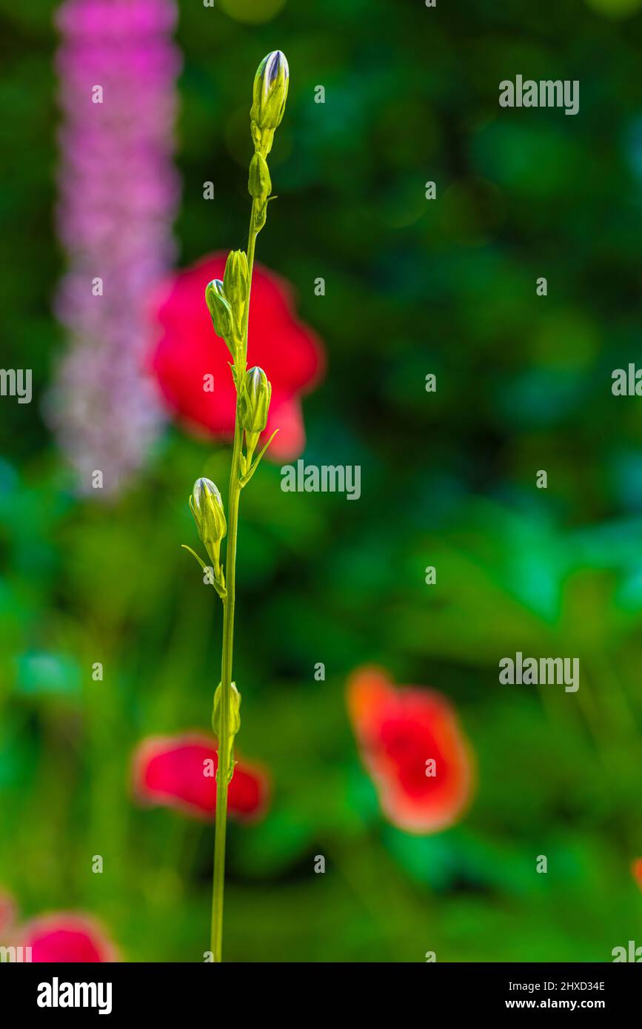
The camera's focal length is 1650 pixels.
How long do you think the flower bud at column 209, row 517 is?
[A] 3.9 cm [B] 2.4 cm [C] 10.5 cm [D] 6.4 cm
B
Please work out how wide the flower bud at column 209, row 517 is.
0.7 cm.
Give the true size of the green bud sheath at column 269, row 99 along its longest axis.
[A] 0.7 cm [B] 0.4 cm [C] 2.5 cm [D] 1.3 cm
C
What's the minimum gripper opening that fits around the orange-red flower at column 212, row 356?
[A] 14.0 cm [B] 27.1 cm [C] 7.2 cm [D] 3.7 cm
C
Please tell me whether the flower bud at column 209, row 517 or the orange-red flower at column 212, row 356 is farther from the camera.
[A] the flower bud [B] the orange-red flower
B
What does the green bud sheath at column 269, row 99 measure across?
0.8 cm.
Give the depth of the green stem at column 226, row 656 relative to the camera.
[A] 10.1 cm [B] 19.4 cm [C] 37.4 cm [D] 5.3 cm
C
